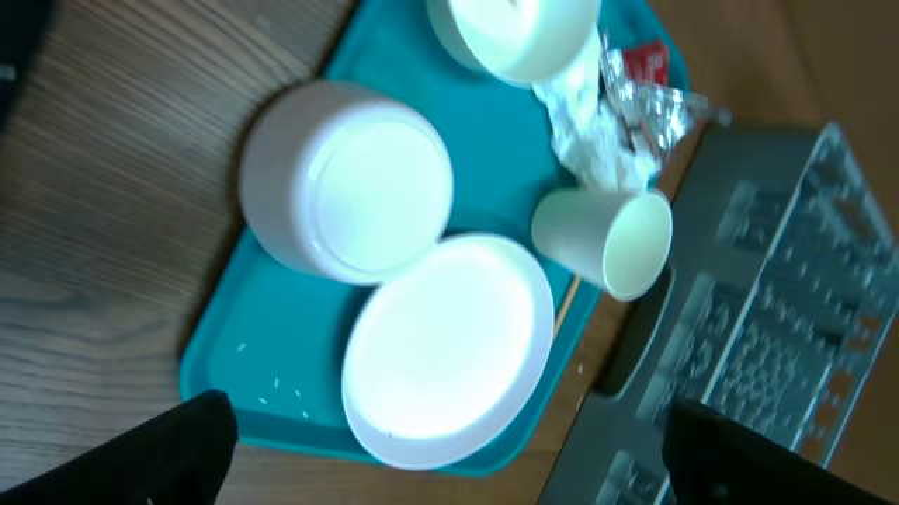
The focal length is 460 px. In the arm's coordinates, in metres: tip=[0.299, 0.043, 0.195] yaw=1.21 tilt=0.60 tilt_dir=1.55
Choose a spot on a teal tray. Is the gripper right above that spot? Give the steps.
Teal tray: at (276, 323)
Spot straight below the gripper: (268, 242)
Error right in the image ≈ 0.006 m
Error up in the image ≈ -0.059 m
Image right, in the arm's axes = (cos(yaw), sin(yaw)) = (cos(1.21), sin(1.21)) = (0.353, 0.936)
Image up, in the arm's axes = (-sin(yaw), cos(yaw)) = (-0.936, 0.353)
Move = error right * image right + error up * image up = 0.006 * (0.353, 0.936) + (-0.059) * (-0.936, 0.353) = (0.057, -0.015) m
Goal = tip + move = (0.299, 0.043) + (0.057, -0.015) = (0.356, 0.028) m
Length of the move = sqrt(0.057^2 + (-0.015)^2) = 0.059 m
Lined up (within 0.02 m)? 0.059 >= 0.02, so no
